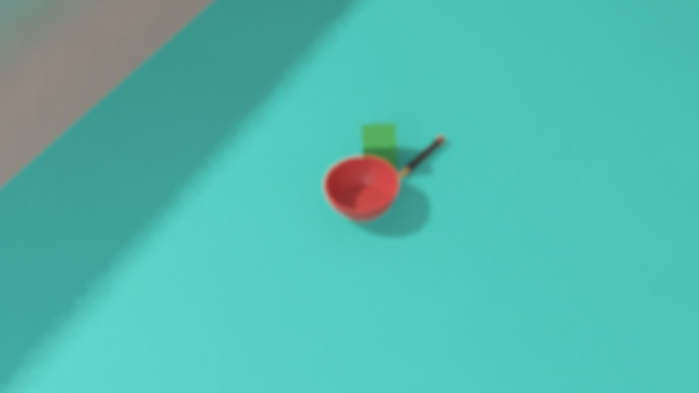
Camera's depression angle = 49°
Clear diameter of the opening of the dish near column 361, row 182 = 3 inches
